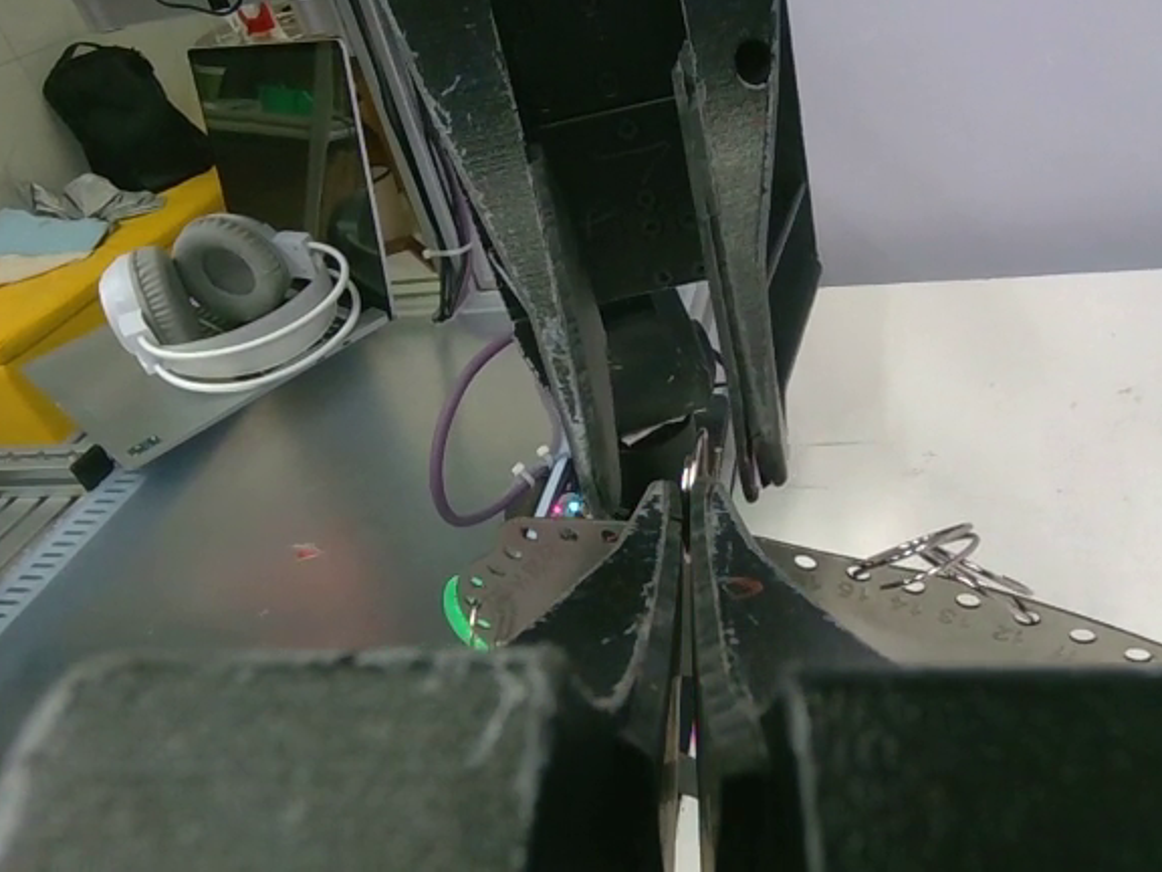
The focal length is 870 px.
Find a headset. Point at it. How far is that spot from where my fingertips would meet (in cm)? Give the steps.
Where the fingertips would meet: pixel (689, 499), depth ≈ 14.9 cm
Headset: pixel (216, 342), depth ≈ 68.3 cm
Forward = object depth - fingertip depth = 68.3 - 14.9 = 53.4 cm
Right of the fingertips ≈ -37.8 cm
Down from the fingertips ≈ -6.0 cm
Straight-line distance = sqrt(forward^2 + right^2 + down^2) = sqrt(53.4^2 + (-37.8)^2 + (-6.0)^2) = 65.7 cm
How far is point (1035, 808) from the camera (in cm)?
3.0
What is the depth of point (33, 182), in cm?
242.6
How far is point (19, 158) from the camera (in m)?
2.382
